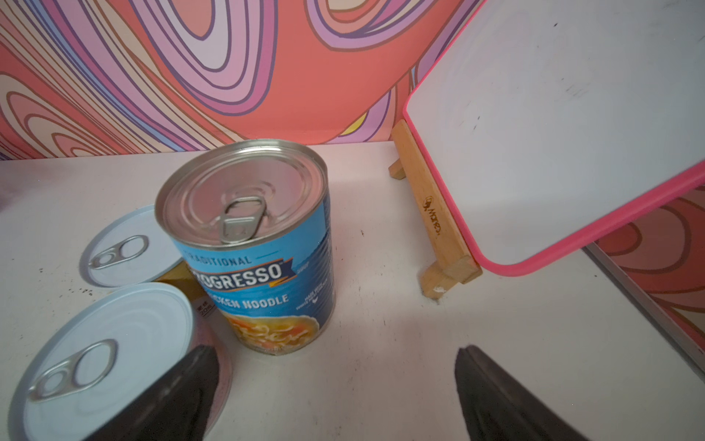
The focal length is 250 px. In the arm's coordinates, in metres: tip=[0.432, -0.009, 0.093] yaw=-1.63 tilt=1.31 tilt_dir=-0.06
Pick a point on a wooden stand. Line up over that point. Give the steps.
Wooden stand: pixel (454, 268)
Going straight down, the gripper lands at: (342, 418)
Gap right in the image ≈ 0.073 m
Gap up in the image ≈ 0.064 m
Image right, in the arm's axes = (cos(yaw), sin(yaw)) = (cos(-1.63), sin(-1.63)) = (-0.059, -0.998)
Image up, in the arm's axes = (-sin(yaw), cos(yaw)) = (0.998, -0.059)
Move = gap right * image right + gap up * image up = 0.073 * (-0.059, -0.998) + 0.064 * (0.998, -0.059) = (0.060, -0.077) m
New position = tip + move = (0.432, -0.009) + (0.060, -0.077) = (0.492, -0.086) m
Distance to move = sqrt(0.060^2 + (-0.077)^2) = 0.098 m
Lined up already (within 0.02 m)? 0.098 >= 0.02, so no
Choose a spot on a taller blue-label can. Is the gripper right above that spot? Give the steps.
Taller blue-label can: pixel (243, 205)
Going straight down, the gripper lands at: (342, 418)
Gap right in the image ≈ -0.050 m
Gap up in the image ≈ 0.058 m
Image right, in the arm's axes = (cos(yaw), sin(yaw)) = (cos(-1.63), sin(-1.63)) = (-0.059, -0.998)
Image up, in the arm's axes = (-sin(yaw), cos(yaw)) = (0.998, -0.059)
Move = gap right * image right + gap up * image up = -0.050 * (-0.059, -0.998) + 0.058 * (0.998, -0.059) = (0.061, 0.046) m
New position = tip + move = (0.432, -0.009) + (0.061, 0.046) = (0.493, 0.037) m
Distance to move = sqrt(0.061^2 + 0.046^2) = 0.076 m
Lined up (within 0.02 m)? 0.076 >= 0.02, so no
